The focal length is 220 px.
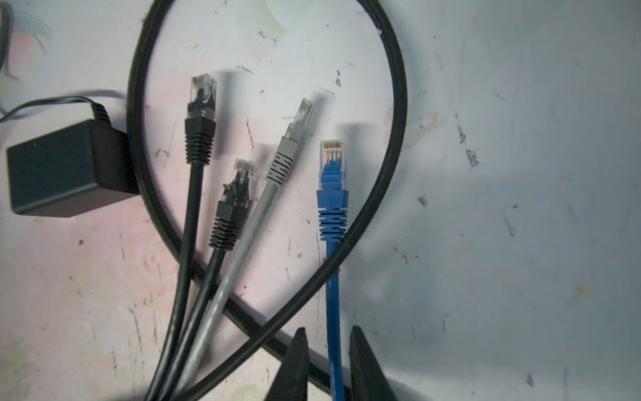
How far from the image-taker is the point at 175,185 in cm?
13.1

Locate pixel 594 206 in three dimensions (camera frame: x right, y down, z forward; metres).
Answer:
(0.129, -0.002, 0.109)

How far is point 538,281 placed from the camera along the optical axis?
10.8 centimetres

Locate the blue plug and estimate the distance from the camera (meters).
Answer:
[333,162], 0.105 meters

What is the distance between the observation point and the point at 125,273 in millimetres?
131

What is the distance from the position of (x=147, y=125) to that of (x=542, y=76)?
221mm

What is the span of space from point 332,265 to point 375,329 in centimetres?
4.0

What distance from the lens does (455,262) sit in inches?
4.44

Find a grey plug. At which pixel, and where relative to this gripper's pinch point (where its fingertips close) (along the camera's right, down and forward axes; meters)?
(294, 127), offset (-0.015, -0.089, 0.018)

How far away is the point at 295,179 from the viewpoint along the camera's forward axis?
124 mm

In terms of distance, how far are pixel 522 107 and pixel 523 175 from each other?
33 mm

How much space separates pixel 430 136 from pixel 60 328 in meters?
0.23

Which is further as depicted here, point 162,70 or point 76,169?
point 162,70

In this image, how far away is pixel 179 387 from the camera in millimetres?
113

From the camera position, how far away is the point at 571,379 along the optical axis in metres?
0.10

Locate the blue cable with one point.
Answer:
[334,294]

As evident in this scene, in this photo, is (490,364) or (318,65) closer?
(490,364)

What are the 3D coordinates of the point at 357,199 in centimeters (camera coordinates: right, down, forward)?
(1.7, -0.5, 12.0)

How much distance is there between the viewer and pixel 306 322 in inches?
4.62

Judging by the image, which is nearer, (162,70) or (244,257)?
(244,257)
